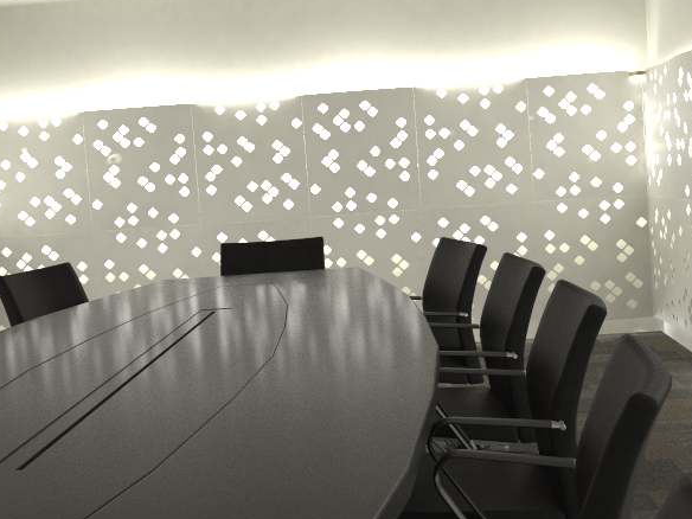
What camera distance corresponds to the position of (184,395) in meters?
1.89

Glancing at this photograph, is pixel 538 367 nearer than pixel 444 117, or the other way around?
pixel 538 367

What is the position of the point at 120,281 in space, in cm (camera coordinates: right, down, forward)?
(-123, 12, 574)

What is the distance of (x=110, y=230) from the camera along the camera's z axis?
572 cm

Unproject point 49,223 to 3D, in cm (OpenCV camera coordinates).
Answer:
(-161, -20, 571)

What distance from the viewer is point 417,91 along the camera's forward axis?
18.2 ft

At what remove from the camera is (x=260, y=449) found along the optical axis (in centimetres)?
149

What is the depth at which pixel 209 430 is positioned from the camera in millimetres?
1619

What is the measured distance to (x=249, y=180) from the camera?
5.63m

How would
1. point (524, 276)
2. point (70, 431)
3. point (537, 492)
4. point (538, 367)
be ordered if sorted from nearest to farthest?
1. point (70, 431)
2. point (537, 492)
3. point (538, 367)
4. point (524, 276)

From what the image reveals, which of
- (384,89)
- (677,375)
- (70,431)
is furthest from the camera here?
(384,89)

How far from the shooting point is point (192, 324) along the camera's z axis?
9.04 ft

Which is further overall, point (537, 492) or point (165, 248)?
point (165, 248)

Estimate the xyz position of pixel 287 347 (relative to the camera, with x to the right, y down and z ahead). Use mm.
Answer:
(-128, 192, 2293)

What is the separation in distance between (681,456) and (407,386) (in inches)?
77.7

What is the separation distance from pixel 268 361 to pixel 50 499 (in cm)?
85

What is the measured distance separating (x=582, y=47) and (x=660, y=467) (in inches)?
113

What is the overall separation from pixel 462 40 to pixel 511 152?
0.67 meters

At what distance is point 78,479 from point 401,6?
4.59 metres

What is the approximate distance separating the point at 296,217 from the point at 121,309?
2560mm

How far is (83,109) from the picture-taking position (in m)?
5.80

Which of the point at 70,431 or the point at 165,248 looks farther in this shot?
the point at 165,248

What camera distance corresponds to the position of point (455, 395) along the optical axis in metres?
2.91
